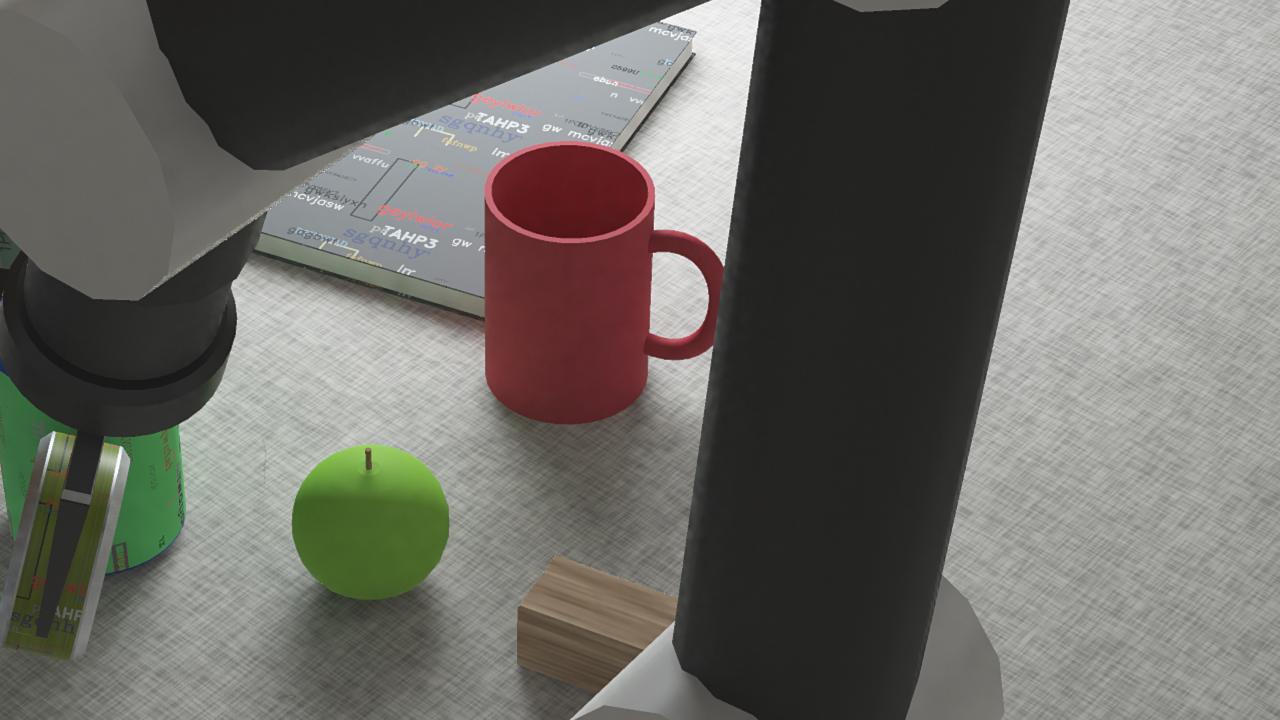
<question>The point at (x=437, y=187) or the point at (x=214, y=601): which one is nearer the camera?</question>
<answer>the point at (x=214, y=601)</answer>
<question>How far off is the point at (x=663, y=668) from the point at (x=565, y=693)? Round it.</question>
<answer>~30 centimetres</answer>
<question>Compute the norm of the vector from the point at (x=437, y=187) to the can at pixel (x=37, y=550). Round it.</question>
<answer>~38 centimetres</answer>
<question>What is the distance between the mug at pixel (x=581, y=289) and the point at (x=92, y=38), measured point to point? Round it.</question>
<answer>~44 centimetres</answer>
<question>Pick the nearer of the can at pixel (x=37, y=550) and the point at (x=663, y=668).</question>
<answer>the point at (x=663, y=668)</answer>
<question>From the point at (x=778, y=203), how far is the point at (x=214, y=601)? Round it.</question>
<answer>~53 centimetres</answer>
